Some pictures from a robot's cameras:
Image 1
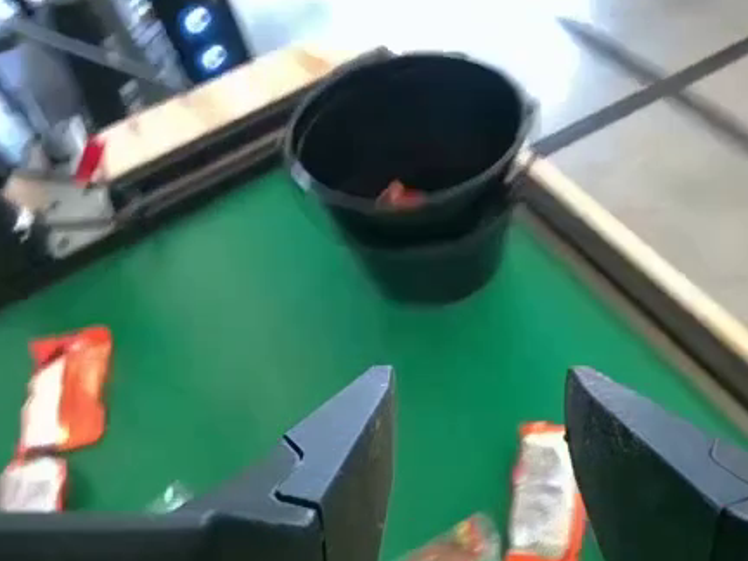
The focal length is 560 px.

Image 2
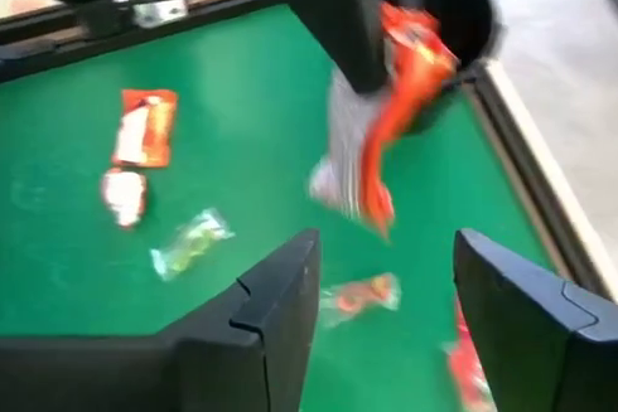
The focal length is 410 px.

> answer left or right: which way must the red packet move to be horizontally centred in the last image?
Right.
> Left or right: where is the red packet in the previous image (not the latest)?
Left.
